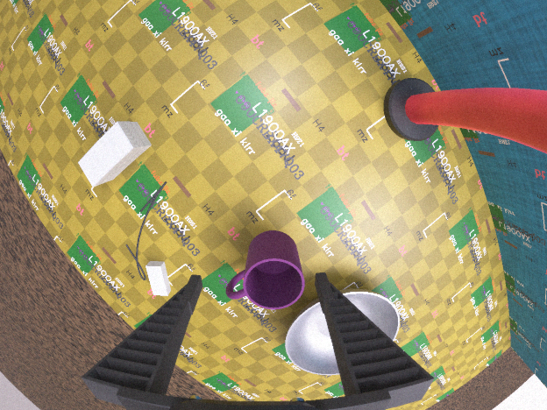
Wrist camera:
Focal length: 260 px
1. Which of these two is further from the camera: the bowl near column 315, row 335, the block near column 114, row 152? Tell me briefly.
The bowl is further.
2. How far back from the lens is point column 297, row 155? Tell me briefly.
Depth: 34.4 centimetres.
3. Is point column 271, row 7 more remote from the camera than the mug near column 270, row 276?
No.
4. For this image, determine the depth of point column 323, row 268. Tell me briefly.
That's 39.1 centimetres.
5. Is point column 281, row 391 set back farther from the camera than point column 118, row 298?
Yes.
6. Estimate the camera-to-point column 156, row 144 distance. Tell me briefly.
Looks like 33.5 centimetres.
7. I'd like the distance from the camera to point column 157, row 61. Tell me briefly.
I'd say 30.3 centimetres.
